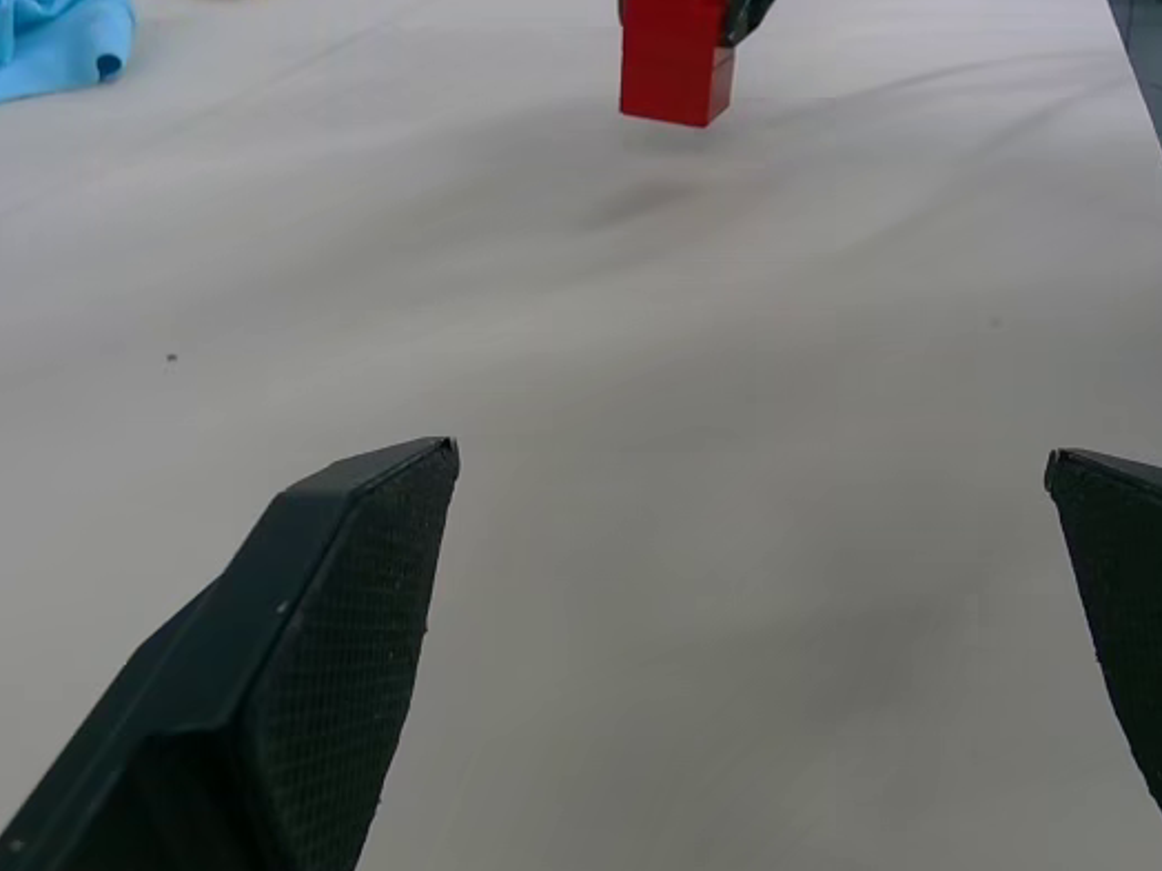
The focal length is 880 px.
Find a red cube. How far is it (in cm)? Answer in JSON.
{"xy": [677, 67], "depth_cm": 31.7}
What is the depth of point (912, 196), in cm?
29.7
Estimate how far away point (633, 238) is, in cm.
28.1
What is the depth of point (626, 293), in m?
0.255
